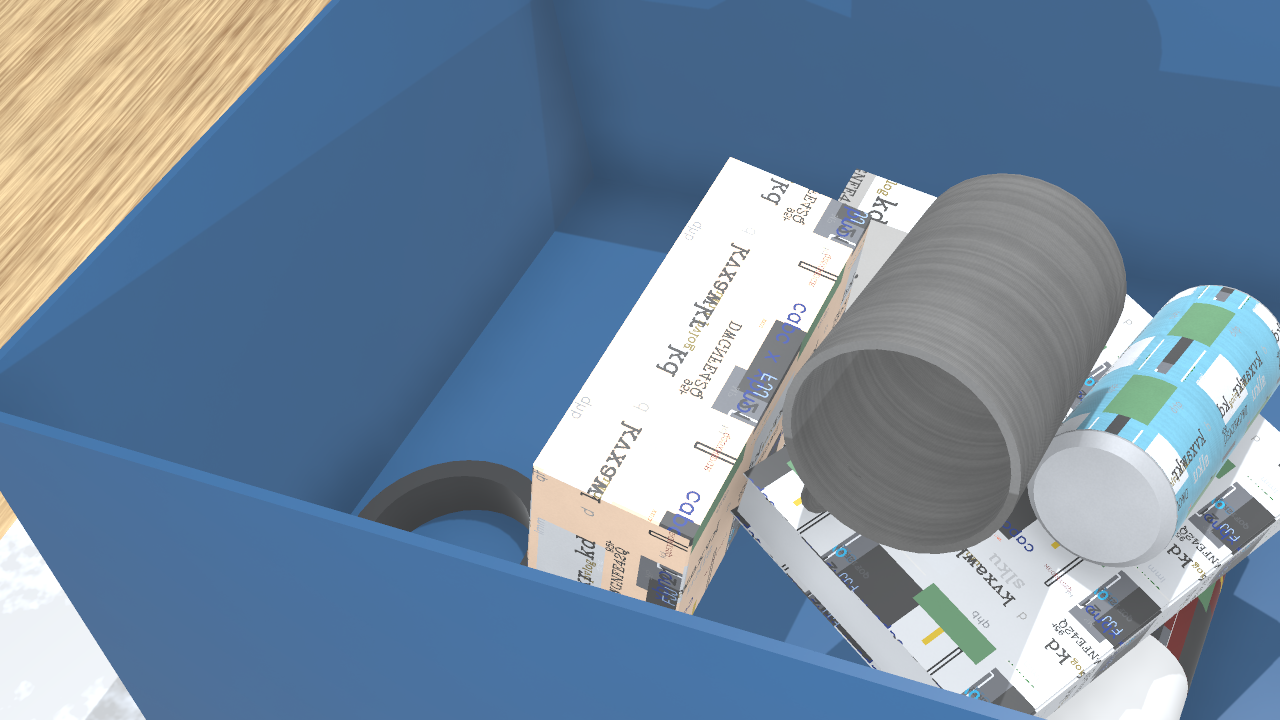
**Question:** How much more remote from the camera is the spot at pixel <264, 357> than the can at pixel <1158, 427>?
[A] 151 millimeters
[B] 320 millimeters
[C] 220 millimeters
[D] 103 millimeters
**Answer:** [A]

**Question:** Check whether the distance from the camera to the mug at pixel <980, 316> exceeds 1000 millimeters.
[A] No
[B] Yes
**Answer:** [A]

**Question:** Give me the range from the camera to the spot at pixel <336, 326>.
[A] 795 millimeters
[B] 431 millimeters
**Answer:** [A]

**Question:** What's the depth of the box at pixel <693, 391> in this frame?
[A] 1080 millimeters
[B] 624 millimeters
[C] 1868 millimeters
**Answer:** [B]

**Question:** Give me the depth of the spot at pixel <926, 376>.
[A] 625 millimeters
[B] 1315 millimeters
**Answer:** [A]

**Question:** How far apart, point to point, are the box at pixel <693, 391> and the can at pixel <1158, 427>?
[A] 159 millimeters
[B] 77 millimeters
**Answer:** [A]

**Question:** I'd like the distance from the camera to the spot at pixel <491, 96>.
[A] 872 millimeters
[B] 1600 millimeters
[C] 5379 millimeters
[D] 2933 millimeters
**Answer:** [A]

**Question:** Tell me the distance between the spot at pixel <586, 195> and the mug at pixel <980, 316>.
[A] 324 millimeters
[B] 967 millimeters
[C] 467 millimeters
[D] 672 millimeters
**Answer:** [C]

